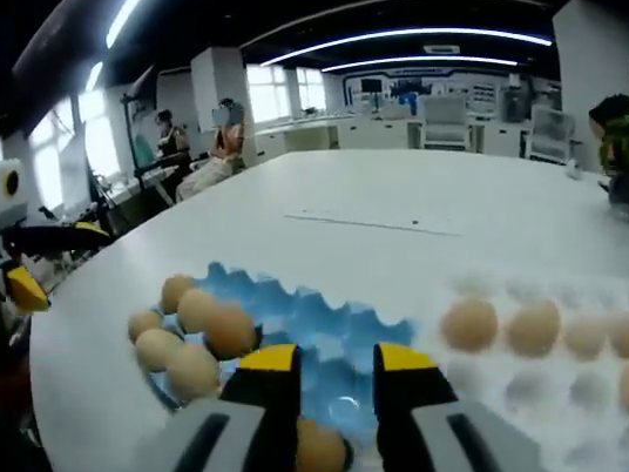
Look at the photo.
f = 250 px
**What depth does the camera see the blue egg tray seen at (312, 322) at?**
The depth is 19.5 centimetres.

**If I drew a straight line from the blue egg tray seen at (312, 322) to the spot at pixel (434, 167), how long would it be?**
My estimate is 57.7 centimetres.

**Which is at less depth: the spot at pixel (326, 251) or the spot at pixel (496, 346)?**
Should be the spot at pixel (496, 346).

**How far does the spot at pixel (434, 167) lie from the point of view of this shot?**
Depth: 59.4 centimetres.

**Which is farther out, the spot at pixel (353, 164) or the spot at pixel (362, 42)?**
It's the spot at pixel (362, 42).

**Let me know whether the spot at pixel (150, 105) is farther from the camera than 200 centimetres. Return a boolean.**
False

